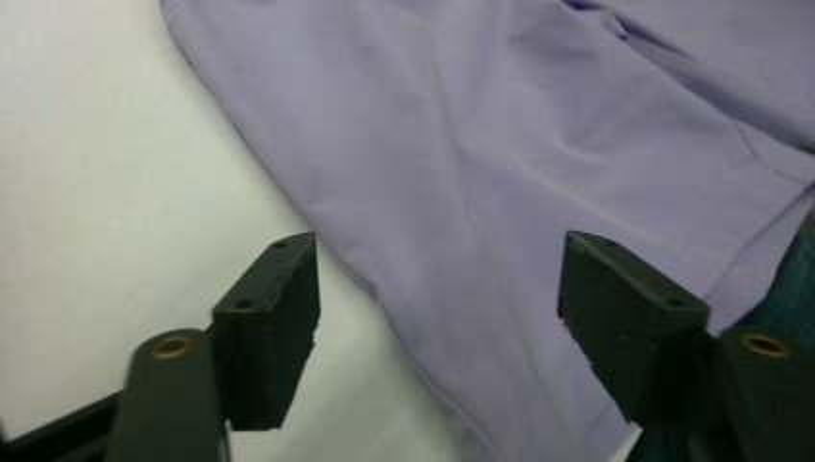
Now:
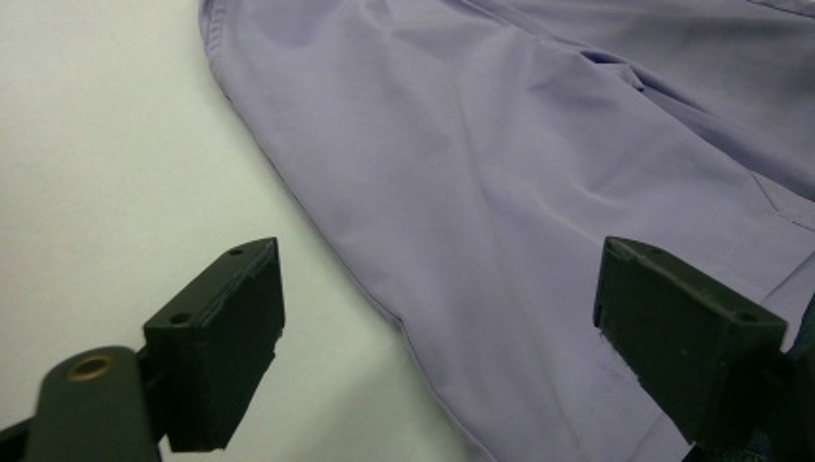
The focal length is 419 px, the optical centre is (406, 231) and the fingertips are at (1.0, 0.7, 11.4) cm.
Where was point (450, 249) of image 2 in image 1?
[424, 213]
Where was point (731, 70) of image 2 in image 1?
[720, 11]
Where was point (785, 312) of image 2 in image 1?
[761, 262]
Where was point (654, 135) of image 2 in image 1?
[636, 86]
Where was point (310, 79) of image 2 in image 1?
[276, 40]
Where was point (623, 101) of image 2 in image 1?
[605, 50]
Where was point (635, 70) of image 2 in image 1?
[617, 16]
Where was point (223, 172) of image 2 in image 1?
[190, 143]
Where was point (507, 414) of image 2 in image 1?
[481, 375]
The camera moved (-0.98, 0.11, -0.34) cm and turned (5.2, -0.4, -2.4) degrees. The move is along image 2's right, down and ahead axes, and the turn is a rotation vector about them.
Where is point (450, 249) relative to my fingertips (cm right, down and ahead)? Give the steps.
Same point in image 1: (424, 213)
Lens distortion: small
Without the rotation = (424, 213) rotated by (-5.2, 0.4, 2.4) degrees = (427, 252)
Parallax in x = 427 - 450 = -23 px
Pixels from centre = 427 - 406 = 21 px
Depth = (focal length × move right - pixels from centre × move ahead) / parallax = (419 × (-0.98) - 21 × (-0.34)) / (-23) = (-410.62 - (-7.14)) / (-23) = -403.48 / (-23) = 17.5 cm
Right of the camera = (x - centre x) × depth / focal length = (450 - 406) × 17.5 / 419 = 1.8 cm
Down from the camera = (y - centre y) × depth / focal length = (249 - 231) × 17.5 / 419 = 0.8 cm
From the fingertips = (right, down, depth) - fingertips = (1.8, 0.8, 17.5) - (1.0, 0.7, 11.4) = (0.8, 0.1, 6.1) cm
Between the fingers? no
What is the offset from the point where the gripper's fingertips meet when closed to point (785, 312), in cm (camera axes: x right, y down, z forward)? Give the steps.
Same point in image 1: (761, 262)
Lens distortion: small
Without the rotation = (761, 262) rotated by (-5.2, 0.4, 2.4) degrees = (768, 316)
Parallax in x = 768 - 785 = -17 px
Pixels from centre = 768 - 406 = 362 px
Depth = (focal length × move right - pixels from centre × move ahead) / parallax = (419 × (-0.98) - 362 × (-0.34)) / (-17) = (-410.62 - (-123.08)) / (-17) = -287.54 / (-17) = 16.9 cm
Right of the camera ≈ 15.5 cm
Down from the camera ≈ 3.3 cm
From the fingertips = (right, down, depth) - fingertips = (15.5, 3.3, 16.9) - (1.0, 0.7, 11.4) = (14.5, 2.6, 5.5) cm
Between the fingers? no
